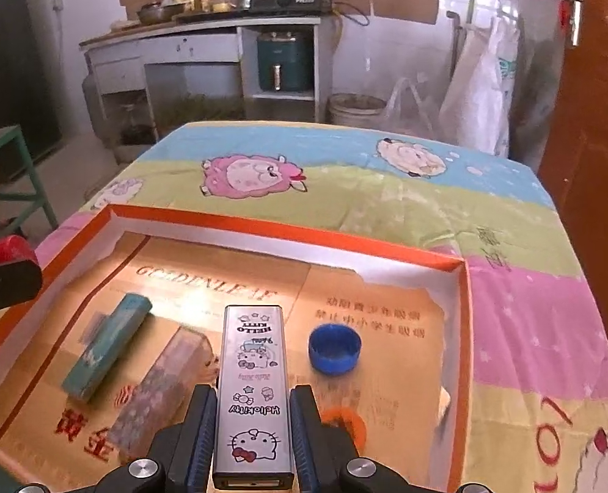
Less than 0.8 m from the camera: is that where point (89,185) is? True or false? false
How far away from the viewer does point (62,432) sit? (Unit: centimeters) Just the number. 17.1
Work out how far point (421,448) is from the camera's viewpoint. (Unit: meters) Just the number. 0.173
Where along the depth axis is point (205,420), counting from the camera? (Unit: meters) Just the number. 0.095
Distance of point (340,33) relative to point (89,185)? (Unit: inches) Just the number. 60.5
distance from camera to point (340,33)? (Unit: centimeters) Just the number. 169.8
